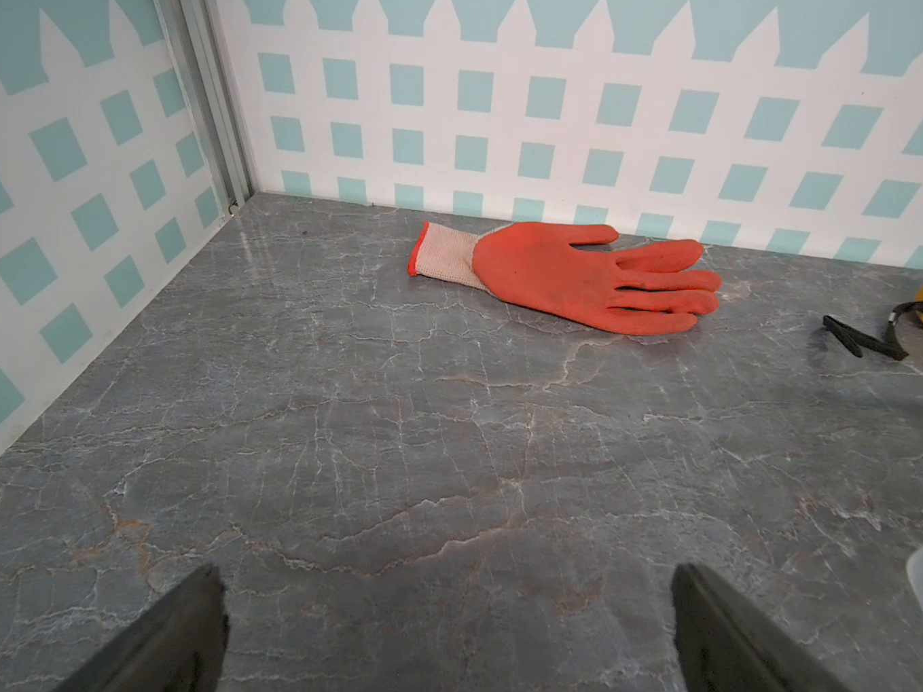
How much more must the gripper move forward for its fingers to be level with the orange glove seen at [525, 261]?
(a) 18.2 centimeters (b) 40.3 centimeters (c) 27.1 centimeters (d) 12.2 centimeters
(c)

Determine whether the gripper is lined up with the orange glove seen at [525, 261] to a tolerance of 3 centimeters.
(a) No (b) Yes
(a)

